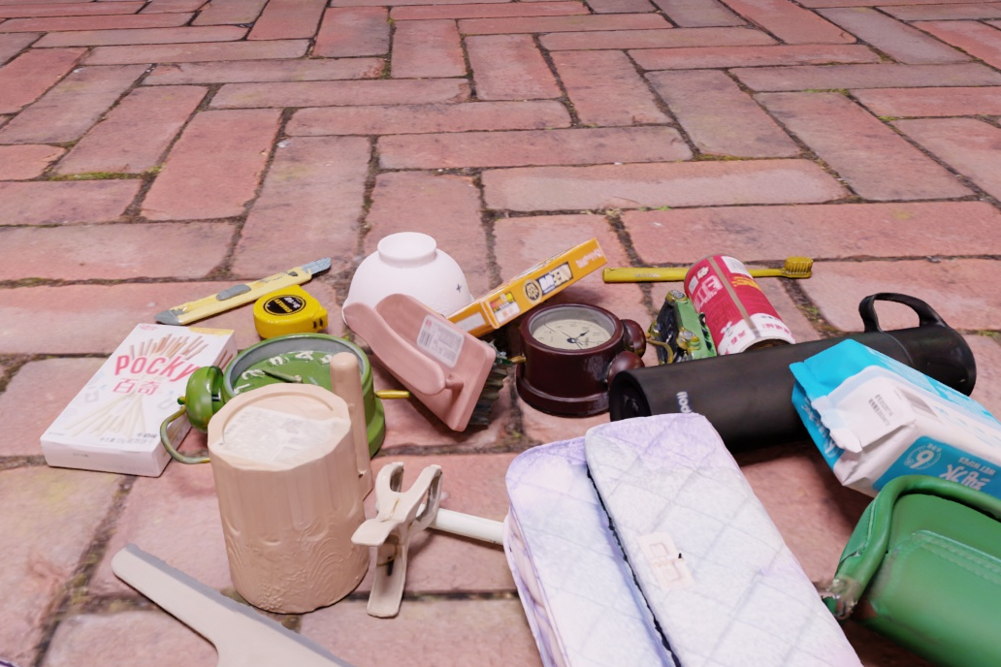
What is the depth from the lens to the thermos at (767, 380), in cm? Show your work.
Opposite edges: (610, 419), (950, 326)
Real span parallel to the image plane ≈ 24.2 cm
Apparent span = √((950 − 610)² + (419 − 326)²) = 352 px
Focal length ≈ 890 px
Distance = focal length × real span ÷ apparent span = 890 × 24.2 ÷ 352 = 61.2 cm
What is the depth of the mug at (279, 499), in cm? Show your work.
Opposite edges: (276, 382), (309, 612)
Real span parallel to the image plane ≈ 13.6 cm
Apparent span = √((309 − 276)² + (612 − 382)²) = 232 px
Distance = focal length × real span ÷ apparent span = 890 × 13.6 ÷ 232 = 52.2 cm
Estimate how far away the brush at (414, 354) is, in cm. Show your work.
Opposite edges: (347, 304), (476, 421)
Real span parallel to the image plane ≈ 12.9 cm
Apparent span = √((476 − 347)² + (421 − 304)²) = 174 px
Distance = focal length × real span ÷ apparent span = 890 × 12.9 ÷ 174 = 66.0 cm
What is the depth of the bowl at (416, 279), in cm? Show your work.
Opposite edges: (348, 290), (474, 298)
Real span parallel to the image plane ≈ 10.8 cm
Apparent span = √((474 − 348)² + (298 − 290)²) = 126 px
Distance = focal length × real span ÷ apparent span = 890 × 10.8 ÷ 126 = 76.3 cm
